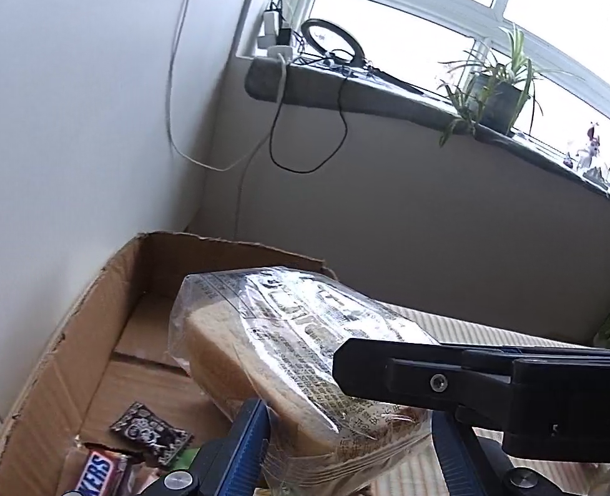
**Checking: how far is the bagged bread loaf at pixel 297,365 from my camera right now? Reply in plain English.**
The camera is 12.7 cm from the bagged bread loaf at pixel 297,365.

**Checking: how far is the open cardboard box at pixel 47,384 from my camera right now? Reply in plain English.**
The camera is 16.4 cm from the open cardboard box at pixel 47,384.

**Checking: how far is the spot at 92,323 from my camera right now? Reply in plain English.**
The camera is 22.5 cm from the spot at 92,323.

